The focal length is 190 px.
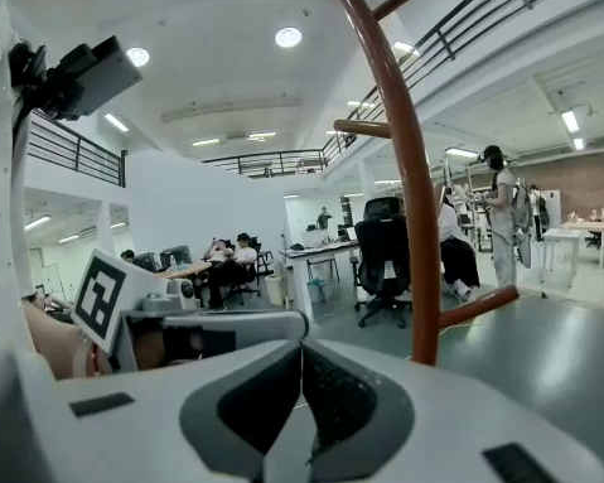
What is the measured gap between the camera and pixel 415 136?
15.8 cm

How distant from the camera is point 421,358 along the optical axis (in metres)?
0.173

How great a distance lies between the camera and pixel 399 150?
6.49 inches

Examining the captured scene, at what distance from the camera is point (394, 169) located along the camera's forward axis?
515.4 centimetres

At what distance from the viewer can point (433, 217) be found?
0.160 meters

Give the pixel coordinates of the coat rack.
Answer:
(405,164)

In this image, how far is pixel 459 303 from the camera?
5.442 ft

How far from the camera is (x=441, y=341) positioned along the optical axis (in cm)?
123.3

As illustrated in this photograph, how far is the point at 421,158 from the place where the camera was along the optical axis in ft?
0.526
